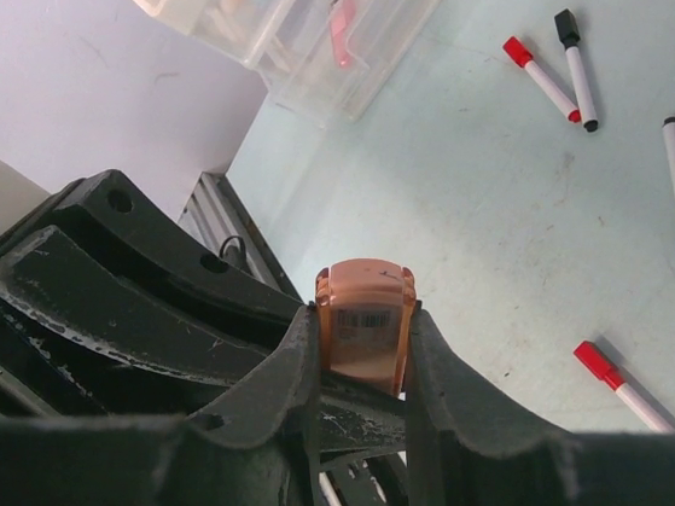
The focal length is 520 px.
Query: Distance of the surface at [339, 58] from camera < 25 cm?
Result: no
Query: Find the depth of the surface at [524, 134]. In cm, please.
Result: around 40.3 cm
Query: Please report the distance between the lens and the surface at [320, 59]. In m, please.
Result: around 0.526 m
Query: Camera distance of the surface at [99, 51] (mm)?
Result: around 723 mm
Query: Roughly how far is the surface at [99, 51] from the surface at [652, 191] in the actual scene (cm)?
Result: around 69.9 cm
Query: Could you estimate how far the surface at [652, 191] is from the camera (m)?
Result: around 0.316 m
